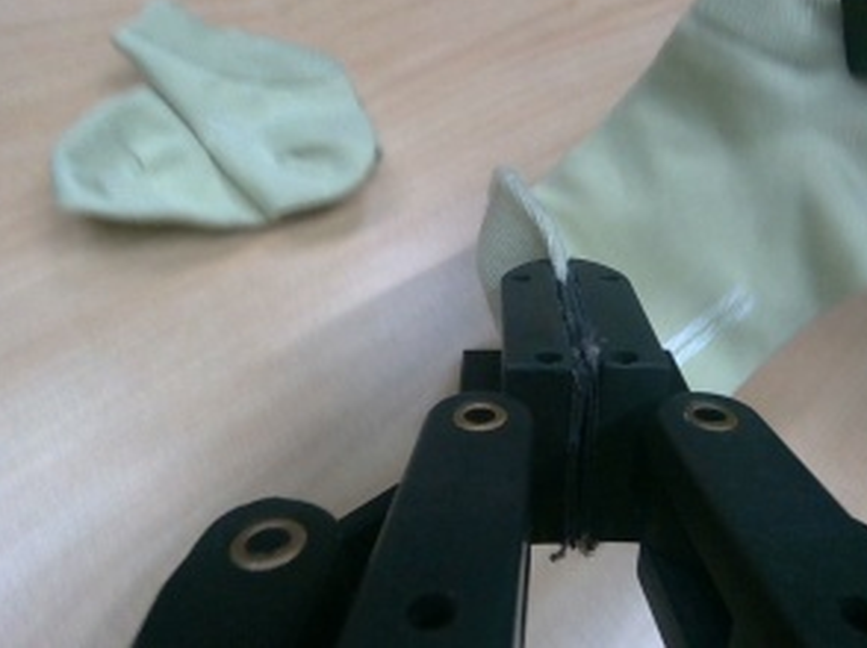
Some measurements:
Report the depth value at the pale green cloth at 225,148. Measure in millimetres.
204 millimetres.
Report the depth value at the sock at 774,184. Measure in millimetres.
151 millimetres.
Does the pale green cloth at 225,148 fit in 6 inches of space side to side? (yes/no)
yes
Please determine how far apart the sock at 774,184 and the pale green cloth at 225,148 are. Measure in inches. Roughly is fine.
Best guess: 6 inches.
